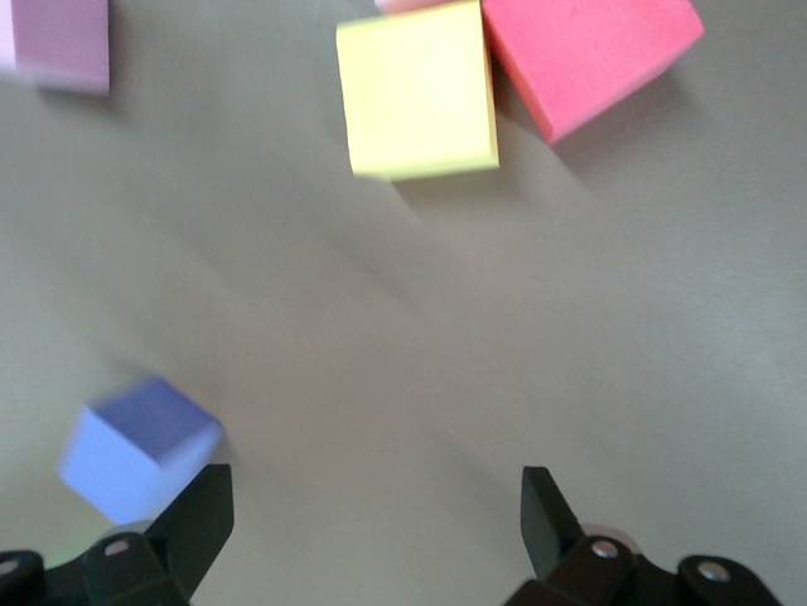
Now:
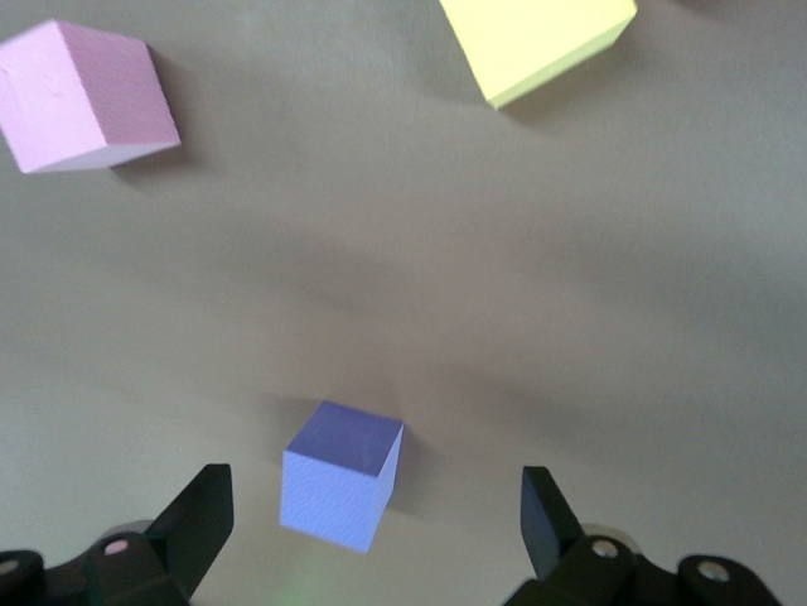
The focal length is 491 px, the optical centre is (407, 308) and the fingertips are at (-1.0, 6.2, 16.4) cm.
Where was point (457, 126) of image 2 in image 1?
[350, 179]
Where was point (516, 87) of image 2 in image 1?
[390, 172]
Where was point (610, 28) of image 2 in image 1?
[466, 159]
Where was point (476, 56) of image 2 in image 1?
[352, 131]
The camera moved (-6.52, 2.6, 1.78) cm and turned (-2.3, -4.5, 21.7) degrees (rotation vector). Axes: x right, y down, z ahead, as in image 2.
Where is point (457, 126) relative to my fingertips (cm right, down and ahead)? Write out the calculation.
Same point in image 1: (350, 179)
Lens distortion: small
Without the rotation = (350, 179) rotated by (2.3, 4.5, -21.7) degrees = (340, 183)
Shift in x = 340 - 457 = -117 px
Pixels from centre = 340 - 407 = -67 px
Depth = (focal length · move right - pixels from centre · move ahead) / shift = (491 · (-6.52) - (-67) · 1.78) / (-117) = (-3201.32 - (-119.26)) / (-117) = -3082.06 / (-117) = 26.3 cm
Right of the camera = (x - centre x) · depth / focal length = (457 - 407) · 26.3 / 491 = 2.7 cm
Down from the camera = (y - centre y) · depth / focal length = (126 - 308) · 26.3 / 491 = -9.7 cm
Offset = (right, down, depth) - fingertips = (2.7, -9.7, 26.3) - (-1.0, 6.2, 16.4) = (3.7, -15.9, 9.9) cm
Would the fingertips close on that exact spot? no
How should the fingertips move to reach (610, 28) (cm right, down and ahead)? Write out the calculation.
Same point in image 1: (466, 159)
Lens distortion: small
Without the rotation = (466, 159) rotated by (2.3, 4.5, -21.7) degrees = (441, 117)
Shift in x = 441 - 610 = -169 px
Pixels from centre = 441 - 407 = 34 px
Depth = (focal length · move right - pixels from centre · move ahead) / shift = (491 · (-6.52) - 34 · 1.78) / (-169) = (-3201.32 - 60.52) / (-169) = -3261.84 / (-169) = 19.3 cm
Right of the camera ≈ 8.1 cm
Down from the camera ≈ -11.1 cm
Offset = (right, down, depth) - fingertips = (8.1, -11.1, 19.3) - (-1.0, 6.2, 16.4) = (9.1, -17.3, 2.9) cm
Would the fingertips close on that exact spot? no
